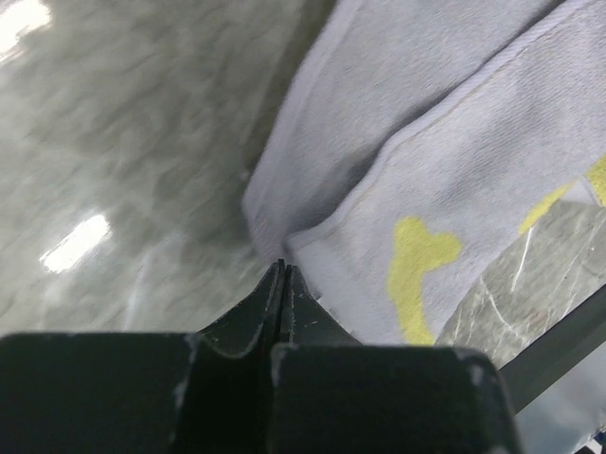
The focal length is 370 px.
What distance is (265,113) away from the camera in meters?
0.130

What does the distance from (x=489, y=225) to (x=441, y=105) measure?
6.5cm

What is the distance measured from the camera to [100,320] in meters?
0.144

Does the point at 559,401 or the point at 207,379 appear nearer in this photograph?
the point at 207,379

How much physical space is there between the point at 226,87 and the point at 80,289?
90 millimetres

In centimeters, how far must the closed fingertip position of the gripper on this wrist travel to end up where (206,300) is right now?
3.9

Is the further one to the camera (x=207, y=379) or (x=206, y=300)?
(x=206, y=300)

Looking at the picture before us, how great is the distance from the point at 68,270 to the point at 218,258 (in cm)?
5.3

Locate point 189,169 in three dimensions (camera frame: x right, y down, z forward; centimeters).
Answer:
(-3.9, -2.1, 12.9)

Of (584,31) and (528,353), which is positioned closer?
(584,31)

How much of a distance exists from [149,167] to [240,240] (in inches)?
1.83

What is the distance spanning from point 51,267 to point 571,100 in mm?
209

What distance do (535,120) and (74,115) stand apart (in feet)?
0.565

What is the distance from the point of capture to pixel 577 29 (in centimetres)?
14.0

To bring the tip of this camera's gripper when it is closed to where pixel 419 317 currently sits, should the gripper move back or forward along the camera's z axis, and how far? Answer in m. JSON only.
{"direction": "forward", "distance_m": 0.045}

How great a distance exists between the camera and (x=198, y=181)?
0.434ft

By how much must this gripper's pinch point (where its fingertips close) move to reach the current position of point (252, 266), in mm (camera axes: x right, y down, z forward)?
(-16, -2, 12)

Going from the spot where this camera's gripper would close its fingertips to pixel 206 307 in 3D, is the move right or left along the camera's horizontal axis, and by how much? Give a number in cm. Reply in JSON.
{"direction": "left", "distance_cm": 3.6}

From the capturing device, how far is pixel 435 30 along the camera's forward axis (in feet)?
0.447

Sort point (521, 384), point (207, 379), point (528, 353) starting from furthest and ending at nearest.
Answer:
point (521, 384) > point (528, 353) > point (207, 379)

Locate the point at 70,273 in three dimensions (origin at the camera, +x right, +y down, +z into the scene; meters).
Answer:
(-0.082, 0.016, 0.130)

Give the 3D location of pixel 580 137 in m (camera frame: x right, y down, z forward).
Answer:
(0.119, -0.039, 0.156)

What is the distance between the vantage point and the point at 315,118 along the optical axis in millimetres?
138

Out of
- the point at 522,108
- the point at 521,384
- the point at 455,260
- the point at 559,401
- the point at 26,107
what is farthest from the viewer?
the point at 559,401

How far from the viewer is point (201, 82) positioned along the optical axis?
117 mm

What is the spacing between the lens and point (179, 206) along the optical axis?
0.440 ft

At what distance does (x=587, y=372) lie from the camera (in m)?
0.439
